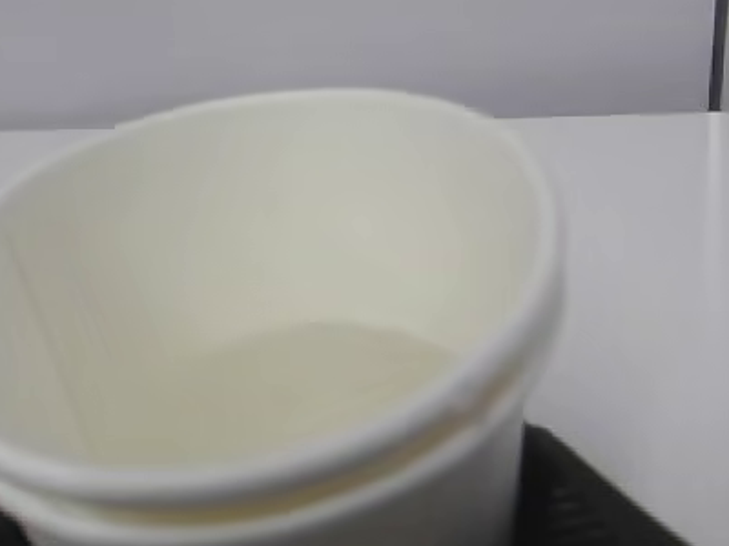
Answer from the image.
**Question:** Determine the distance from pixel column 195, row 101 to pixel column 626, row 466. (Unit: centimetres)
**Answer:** Estimated: 26.0 centimetres.

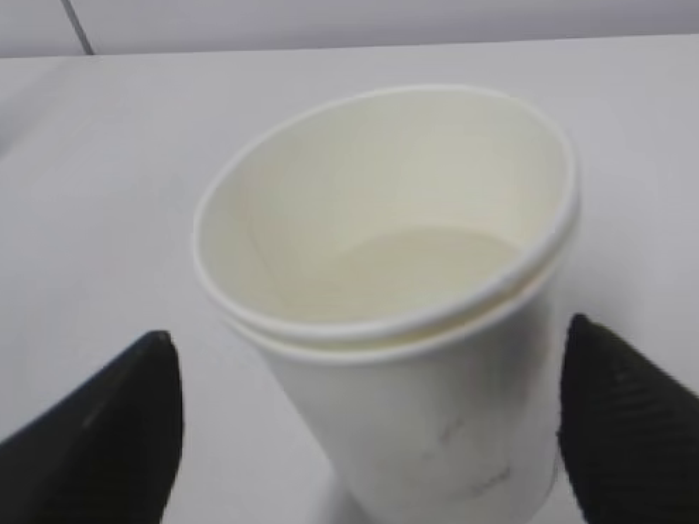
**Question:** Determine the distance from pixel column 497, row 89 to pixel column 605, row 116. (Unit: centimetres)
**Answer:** Estimated: 5.6 centimetres.

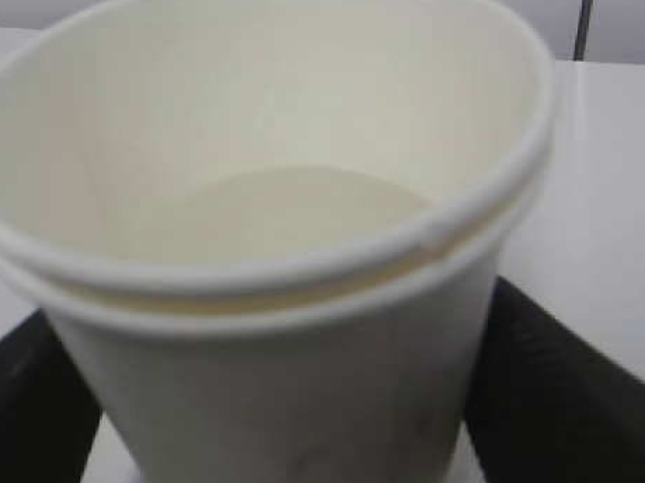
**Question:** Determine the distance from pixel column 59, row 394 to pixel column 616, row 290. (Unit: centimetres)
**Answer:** Estimated: 13.1 centimetres.

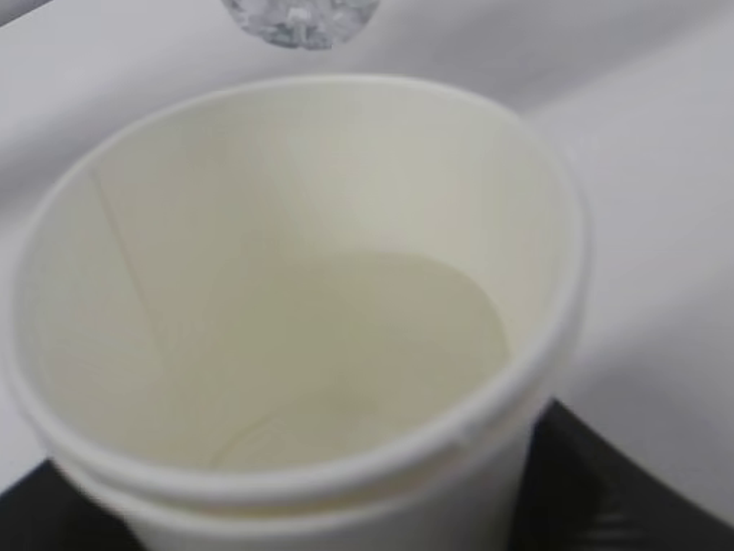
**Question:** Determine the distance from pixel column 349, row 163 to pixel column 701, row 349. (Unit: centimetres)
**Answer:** Estimated: 13.7 centimetres.

